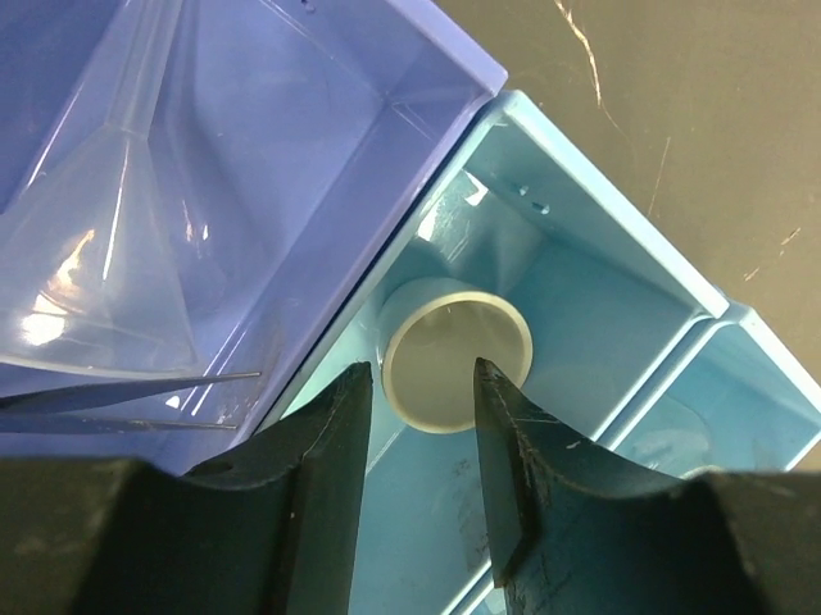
Q1. how far ahead of the gripper tips is the darker blue plastic bin at (309,115) along its axis
In millimeters, please. Tell me briefly.
A1. 52 mm.

Q2. Please report the distance between the lens and the light-blue plastic bin at (545,244). In millimeters, please. Answer in a sentence.
A2. Its depth is about 175 mm.

Q3. Does the darker blue plastic bin at (309,115) sit on the left-hand side of the gripper in this picture? (yes/no)
A3. yes

Q4. which way to nudge the arm for the light-blue plastic bin at (545,244), left or right
Tell me briefly.
A4. Confirmed: right.

